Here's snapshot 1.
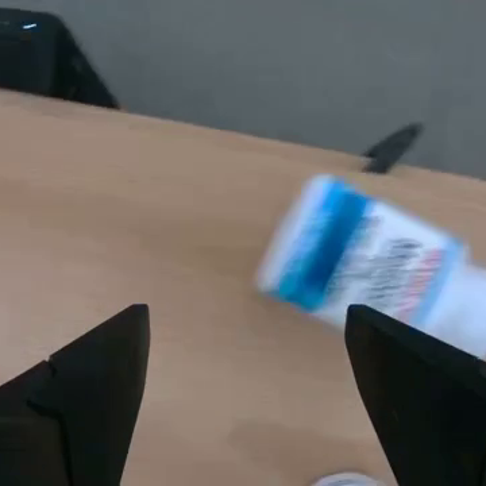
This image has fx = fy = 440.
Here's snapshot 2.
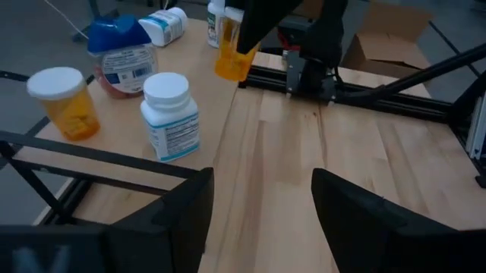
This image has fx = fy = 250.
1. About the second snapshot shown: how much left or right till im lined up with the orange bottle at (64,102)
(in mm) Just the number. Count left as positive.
180
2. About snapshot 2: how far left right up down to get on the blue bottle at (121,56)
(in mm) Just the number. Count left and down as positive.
(154, -49)
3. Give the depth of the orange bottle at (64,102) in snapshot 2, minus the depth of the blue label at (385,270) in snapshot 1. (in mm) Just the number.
79
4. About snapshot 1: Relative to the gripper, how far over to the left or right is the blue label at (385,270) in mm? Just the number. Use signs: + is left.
-50
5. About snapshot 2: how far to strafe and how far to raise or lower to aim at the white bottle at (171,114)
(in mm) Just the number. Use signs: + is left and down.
(76, -1)
